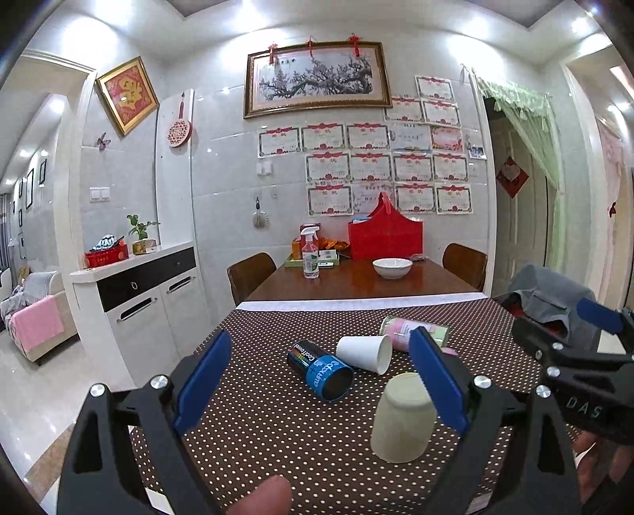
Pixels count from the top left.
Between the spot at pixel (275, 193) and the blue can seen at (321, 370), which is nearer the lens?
the blue can seen at (321, 370)

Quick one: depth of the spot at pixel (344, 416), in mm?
315 mm

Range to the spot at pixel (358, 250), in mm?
1346 mm

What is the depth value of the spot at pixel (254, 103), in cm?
134.8 cm

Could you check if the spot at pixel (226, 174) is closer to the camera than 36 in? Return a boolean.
false

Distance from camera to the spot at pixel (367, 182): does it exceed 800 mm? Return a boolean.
true

